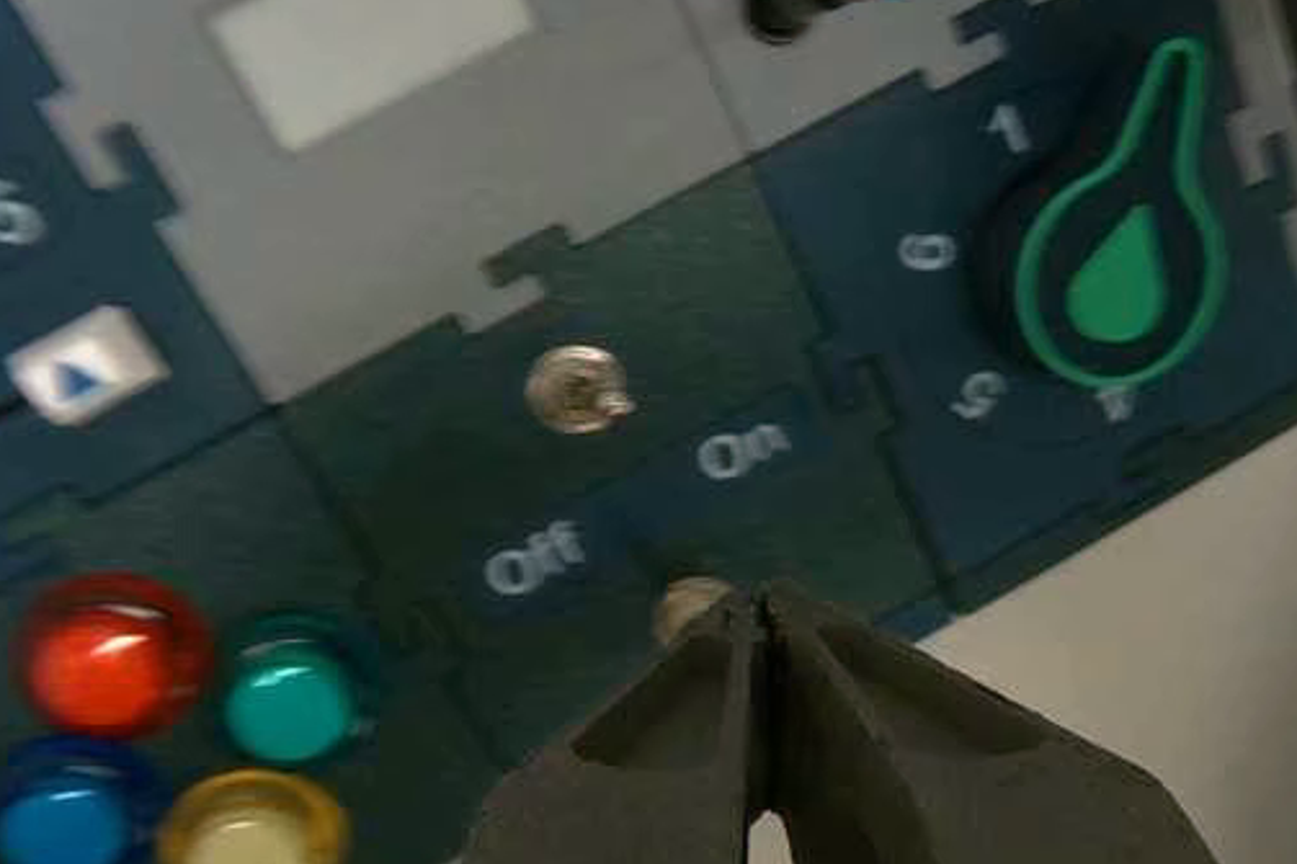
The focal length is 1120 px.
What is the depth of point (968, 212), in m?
0.219
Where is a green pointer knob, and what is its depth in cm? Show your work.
Position in the image: (1102, 241)
Opposite edges: (1064, 157), (1222, 301)
Span in the image = √((1222 - 1064)² + (301 - 157)²) = 214 px
True span ≈ 4.1 cm
Depth = focal length × true span / span in the image = 1120 × 4.1 / 214 = 21.5 cm
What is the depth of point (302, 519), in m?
0.209
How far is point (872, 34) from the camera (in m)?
0.207
